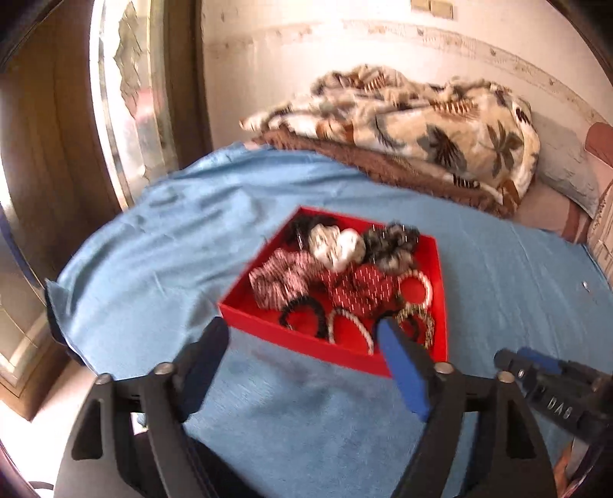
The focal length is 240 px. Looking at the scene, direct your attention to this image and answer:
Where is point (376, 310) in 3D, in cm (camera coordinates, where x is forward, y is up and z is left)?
(24.7, -5.9, -8.0)

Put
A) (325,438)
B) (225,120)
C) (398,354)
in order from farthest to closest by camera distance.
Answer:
(225,120)
(325,438)
(398,354)

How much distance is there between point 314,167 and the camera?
60.1cm

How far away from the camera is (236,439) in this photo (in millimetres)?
155

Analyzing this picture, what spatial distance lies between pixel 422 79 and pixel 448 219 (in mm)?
605

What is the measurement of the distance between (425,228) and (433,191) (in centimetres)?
20.3

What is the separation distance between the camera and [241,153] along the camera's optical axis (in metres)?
0.673

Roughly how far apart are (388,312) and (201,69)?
1.282 m

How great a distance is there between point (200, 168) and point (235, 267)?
44.3 centimetres

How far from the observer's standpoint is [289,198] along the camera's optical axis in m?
0.485

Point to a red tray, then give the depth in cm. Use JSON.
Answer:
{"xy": [307, 343], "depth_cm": 20.7}

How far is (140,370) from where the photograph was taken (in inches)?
7.58

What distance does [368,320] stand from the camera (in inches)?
9.83

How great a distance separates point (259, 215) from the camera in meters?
0.433

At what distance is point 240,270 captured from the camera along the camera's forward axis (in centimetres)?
31.3

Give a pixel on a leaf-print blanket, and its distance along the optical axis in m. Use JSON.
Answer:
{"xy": [414, 115], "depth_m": 0.498}

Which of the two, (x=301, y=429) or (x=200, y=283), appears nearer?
(x=301, y=429)

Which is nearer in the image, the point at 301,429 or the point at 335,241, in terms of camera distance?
the point at 301,429

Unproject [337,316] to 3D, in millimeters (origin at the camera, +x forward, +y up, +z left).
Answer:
(259, -67, -37)

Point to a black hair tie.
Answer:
(303, 314)
